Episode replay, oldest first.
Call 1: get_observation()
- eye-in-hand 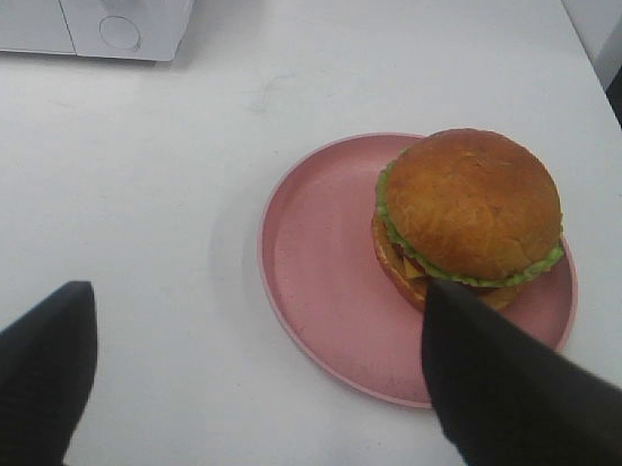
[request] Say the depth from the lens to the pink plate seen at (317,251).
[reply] 15.9 in
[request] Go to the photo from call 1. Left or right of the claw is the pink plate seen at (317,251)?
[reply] right
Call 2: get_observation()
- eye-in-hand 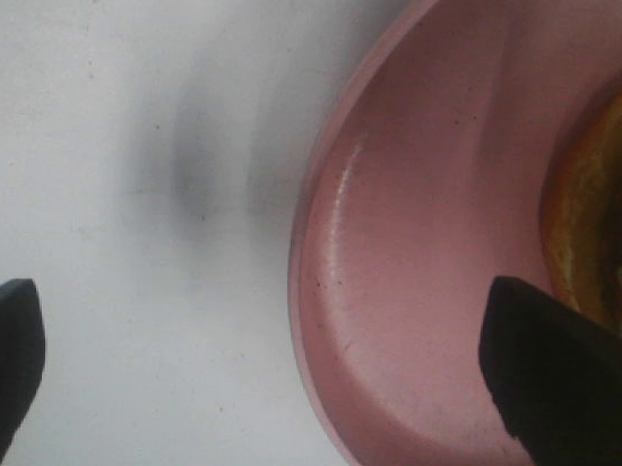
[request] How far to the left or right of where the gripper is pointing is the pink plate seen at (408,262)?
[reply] 2.0 in to the right
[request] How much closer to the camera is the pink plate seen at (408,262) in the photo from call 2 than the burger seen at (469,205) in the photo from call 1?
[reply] 5.0 in
